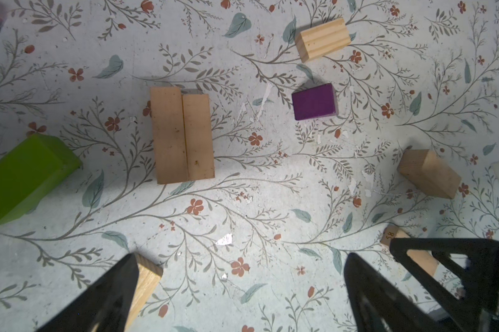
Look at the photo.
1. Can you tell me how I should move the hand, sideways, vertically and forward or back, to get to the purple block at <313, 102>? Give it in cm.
8.0 right; 2.7 up; 15.7 forward
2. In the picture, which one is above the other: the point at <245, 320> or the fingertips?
the fingertips
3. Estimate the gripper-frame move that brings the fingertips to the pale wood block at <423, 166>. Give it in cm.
21.2 right; 3.9 down; 14.1 forward
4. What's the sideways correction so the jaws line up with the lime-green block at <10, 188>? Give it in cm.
16.1 left
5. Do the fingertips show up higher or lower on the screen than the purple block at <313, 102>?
lower
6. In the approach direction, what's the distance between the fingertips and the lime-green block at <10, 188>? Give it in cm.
6.0
